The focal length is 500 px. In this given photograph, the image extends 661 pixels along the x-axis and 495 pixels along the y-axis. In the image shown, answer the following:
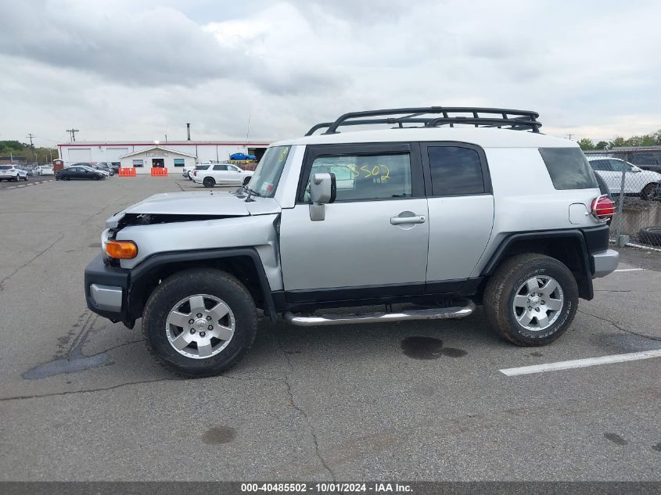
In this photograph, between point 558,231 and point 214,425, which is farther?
point 558,231

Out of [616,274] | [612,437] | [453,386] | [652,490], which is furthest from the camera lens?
[616,274]

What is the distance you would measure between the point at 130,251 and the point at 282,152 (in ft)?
5.12

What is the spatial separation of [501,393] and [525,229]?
149 cm

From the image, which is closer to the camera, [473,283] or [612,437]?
[612,437]

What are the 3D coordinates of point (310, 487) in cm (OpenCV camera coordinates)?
(-10, 129, 268)

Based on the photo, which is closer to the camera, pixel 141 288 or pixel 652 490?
pixel 652 490

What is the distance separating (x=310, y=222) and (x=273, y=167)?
832 mm

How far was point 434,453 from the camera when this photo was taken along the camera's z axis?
9.78 feet

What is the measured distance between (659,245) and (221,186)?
2922cm

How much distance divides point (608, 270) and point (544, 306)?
29.9 inches

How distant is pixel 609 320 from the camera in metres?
5.46

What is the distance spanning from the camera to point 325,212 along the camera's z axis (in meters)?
4.03

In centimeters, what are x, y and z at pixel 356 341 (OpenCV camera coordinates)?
(25, 91, 482)

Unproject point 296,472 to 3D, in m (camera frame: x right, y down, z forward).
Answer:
(-0.19, 1.27, 2.81)

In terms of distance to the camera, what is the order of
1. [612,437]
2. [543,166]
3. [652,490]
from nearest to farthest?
1. [652,490]
2. [612,437]
3. [543,166]

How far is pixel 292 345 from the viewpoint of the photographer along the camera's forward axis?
15.5 ft

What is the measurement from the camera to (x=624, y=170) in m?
9.62

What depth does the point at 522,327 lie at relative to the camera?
4.54 m

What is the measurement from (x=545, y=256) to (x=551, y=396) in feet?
4.50

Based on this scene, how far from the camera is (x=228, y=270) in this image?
4230mm

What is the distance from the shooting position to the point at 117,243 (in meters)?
3.89

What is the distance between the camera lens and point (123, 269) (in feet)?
13.1
